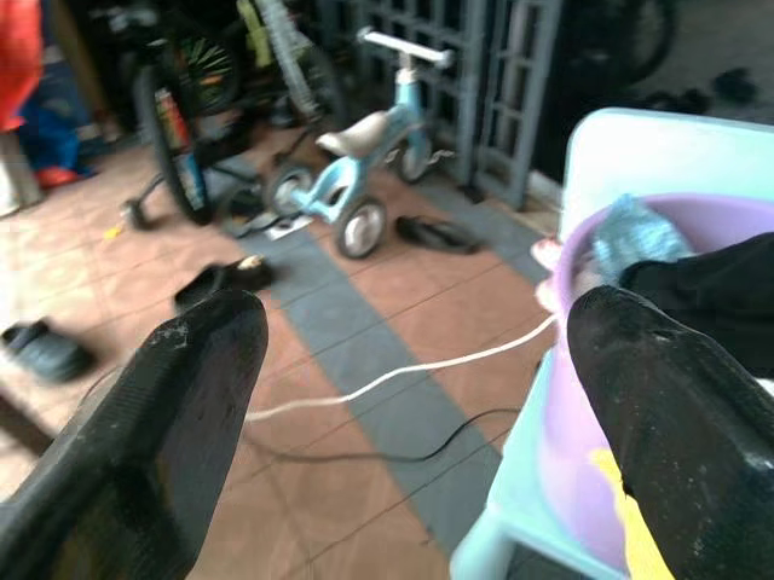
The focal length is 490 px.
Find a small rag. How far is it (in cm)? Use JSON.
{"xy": [635, 235], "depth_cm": 46.5}
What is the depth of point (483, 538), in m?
0.703
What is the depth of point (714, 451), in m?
0.062
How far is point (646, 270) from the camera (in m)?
0.412
